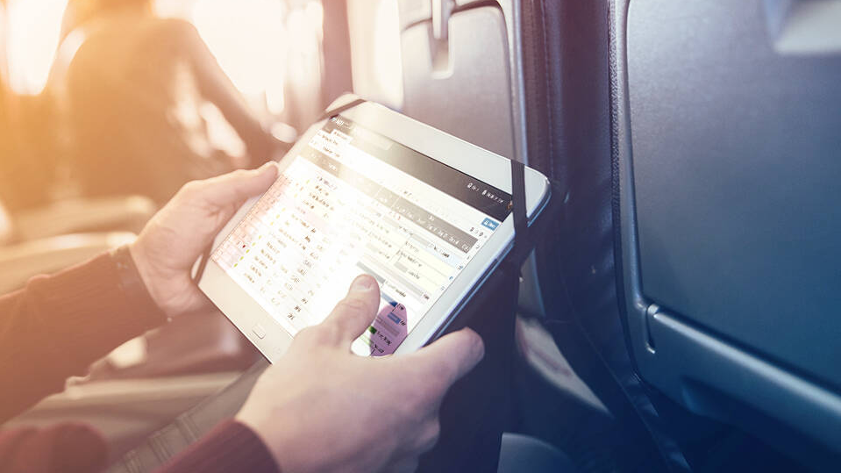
Find the depth of the spot at pixel (319,343). Measure in cm. Answer: 40.7 cm
Find the depth of the seat armrest located at (20,264). Measure in cm. Answer: 90.9 cm
In terms of distance from the camera, does the tablet computer exceed the spot at pixel (759,228)? (yes/no) Answer: yes
Ranking the spot at pixel (573,377) and the spot at pixel (827,220) by distance from the camera, which comes out farther? Answer: the spot at pixel (573,377)
